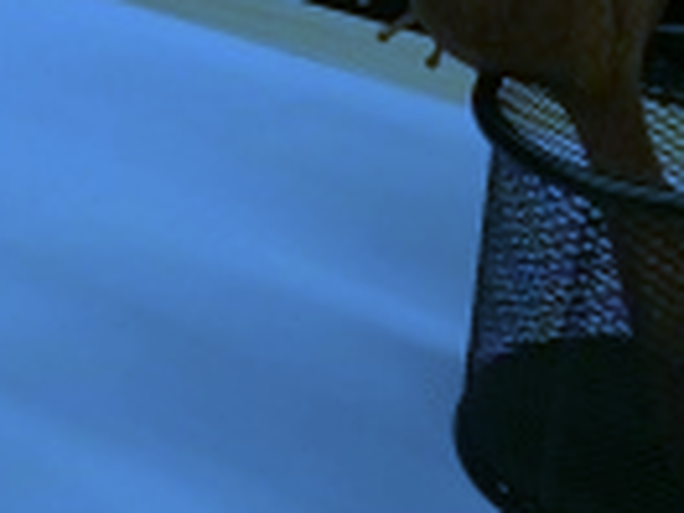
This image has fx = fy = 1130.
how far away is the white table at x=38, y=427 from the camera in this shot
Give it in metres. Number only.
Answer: 0.301
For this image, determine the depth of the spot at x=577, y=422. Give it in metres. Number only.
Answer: 0.253
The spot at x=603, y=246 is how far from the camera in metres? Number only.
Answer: 0.228
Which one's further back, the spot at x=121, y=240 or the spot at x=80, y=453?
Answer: spot at x=121, y=240
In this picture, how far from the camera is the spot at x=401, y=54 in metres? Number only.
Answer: 0.564
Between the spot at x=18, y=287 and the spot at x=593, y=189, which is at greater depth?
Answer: spot at x=18, y=287
